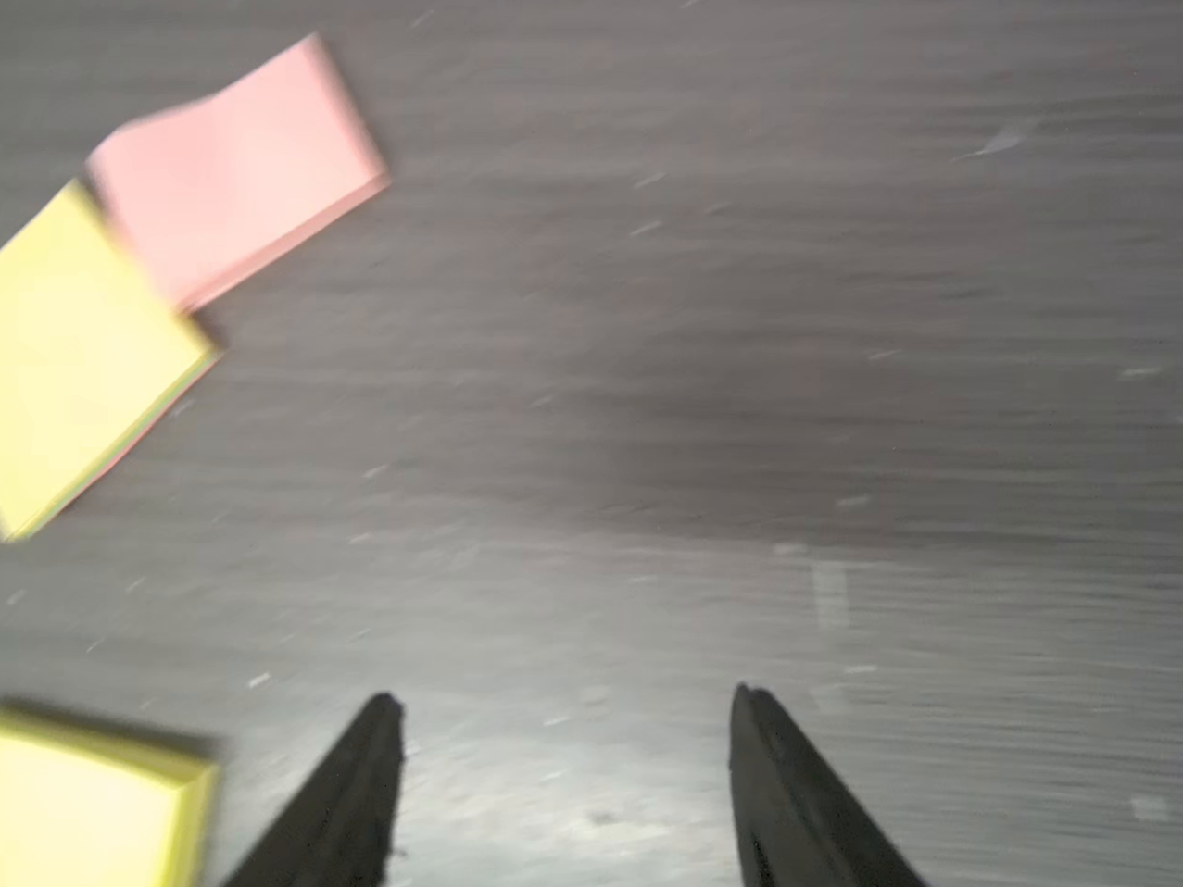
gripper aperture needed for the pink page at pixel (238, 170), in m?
0.052 m.

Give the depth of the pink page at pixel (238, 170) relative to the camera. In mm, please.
190 mm.

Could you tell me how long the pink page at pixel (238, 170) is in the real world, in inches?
3.1 in.

